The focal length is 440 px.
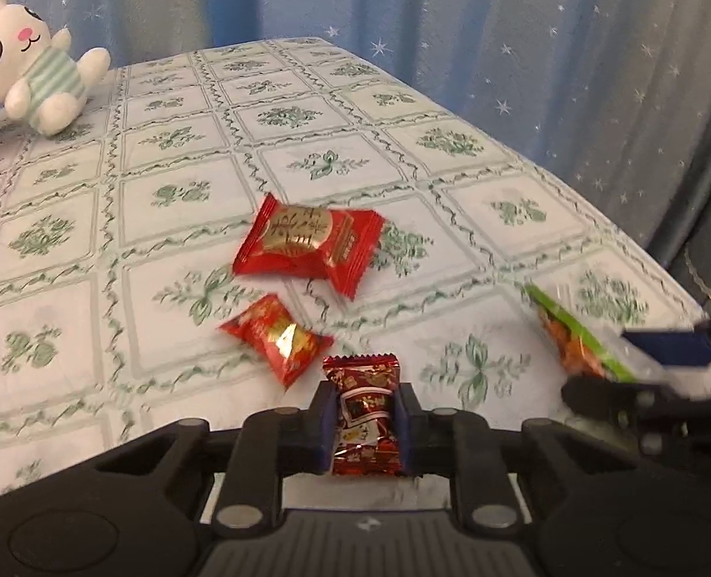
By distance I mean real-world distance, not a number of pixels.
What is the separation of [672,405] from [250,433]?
0.128m

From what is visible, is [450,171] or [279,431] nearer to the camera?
[279,431]

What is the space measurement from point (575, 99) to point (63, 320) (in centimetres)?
99.2

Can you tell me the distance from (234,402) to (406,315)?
90mm

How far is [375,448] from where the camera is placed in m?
0.139

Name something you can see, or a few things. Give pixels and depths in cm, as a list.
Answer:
- dark red candy (368, 413): 14.5 cm
- tablecloth (88, 221): 23.9 cm

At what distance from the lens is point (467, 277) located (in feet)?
0.747

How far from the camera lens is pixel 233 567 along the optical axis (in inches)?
1.92

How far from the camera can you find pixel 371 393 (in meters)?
0.150

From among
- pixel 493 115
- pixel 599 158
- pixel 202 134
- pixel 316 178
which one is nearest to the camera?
pixel 316 178

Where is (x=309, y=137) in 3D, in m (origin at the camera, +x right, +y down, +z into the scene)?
(-0.036, -0.115, 0.319)

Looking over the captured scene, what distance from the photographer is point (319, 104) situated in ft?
1.201

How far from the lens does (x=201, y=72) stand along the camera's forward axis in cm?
43.5

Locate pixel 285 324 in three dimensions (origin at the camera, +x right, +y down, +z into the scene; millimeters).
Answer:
(-29, 15, 179)

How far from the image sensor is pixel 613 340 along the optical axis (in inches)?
7.74

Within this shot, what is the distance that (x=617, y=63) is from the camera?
751mm

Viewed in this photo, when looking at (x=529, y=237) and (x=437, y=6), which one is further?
(x=437, y=6)

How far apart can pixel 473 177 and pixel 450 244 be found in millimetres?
81
